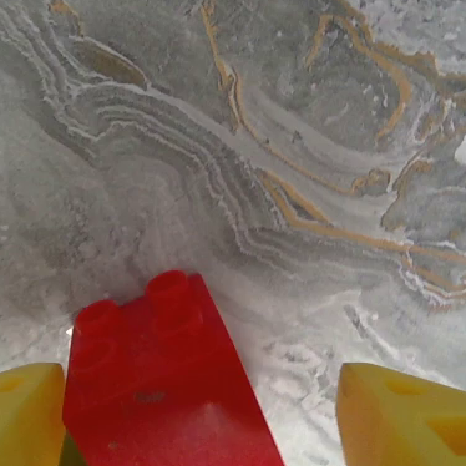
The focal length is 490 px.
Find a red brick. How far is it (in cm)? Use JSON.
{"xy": [163, 393], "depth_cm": 8.2}
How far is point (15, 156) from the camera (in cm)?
9.9
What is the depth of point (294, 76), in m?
0.104
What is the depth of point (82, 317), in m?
0.105
